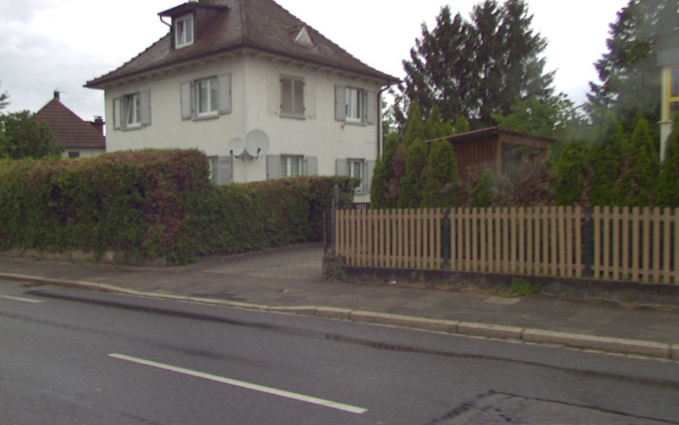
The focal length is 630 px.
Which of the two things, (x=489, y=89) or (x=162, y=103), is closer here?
(x=162, y=103)

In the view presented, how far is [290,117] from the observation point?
71.2 feet

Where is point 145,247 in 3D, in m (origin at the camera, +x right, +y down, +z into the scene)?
(-4.35, 0.78, 13.65)

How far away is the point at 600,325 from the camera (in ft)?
25.1

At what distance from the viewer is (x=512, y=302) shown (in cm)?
902

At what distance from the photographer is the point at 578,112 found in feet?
116

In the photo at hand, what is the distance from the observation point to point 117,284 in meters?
11.6

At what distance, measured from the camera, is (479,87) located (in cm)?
4609

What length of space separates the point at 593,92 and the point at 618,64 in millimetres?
2026

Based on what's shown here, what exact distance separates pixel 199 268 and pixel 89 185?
135 inches

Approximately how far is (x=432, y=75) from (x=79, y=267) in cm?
3737

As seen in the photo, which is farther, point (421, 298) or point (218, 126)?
point (218, 126)

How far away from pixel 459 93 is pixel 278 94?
2996cm

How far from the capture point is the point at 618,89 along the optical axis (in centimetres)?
3946

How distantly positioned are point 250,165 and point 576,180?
39.7 ft

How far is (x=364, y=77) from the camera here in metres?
24.4

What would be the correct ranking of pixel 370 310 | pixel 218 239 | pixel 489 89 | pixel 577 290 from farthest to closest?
pixel 489 89 → pixel 218 239 → pixel 577 290 → pixel 370 310

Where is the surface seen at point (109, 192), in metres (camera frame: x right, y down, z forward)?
(-5.31, -0.44, 13.91)

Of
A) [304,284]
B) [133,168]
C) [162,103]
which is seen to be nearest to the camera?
[304,284]

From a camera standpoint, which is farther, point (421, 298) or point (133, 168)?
point (133, 168)

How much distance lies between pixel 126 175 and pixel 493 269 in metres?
8.03

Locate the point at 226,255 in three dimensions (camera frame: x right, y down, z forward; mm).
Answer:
(-2767, 1016, 15202)

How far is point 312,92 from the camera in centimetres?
2270
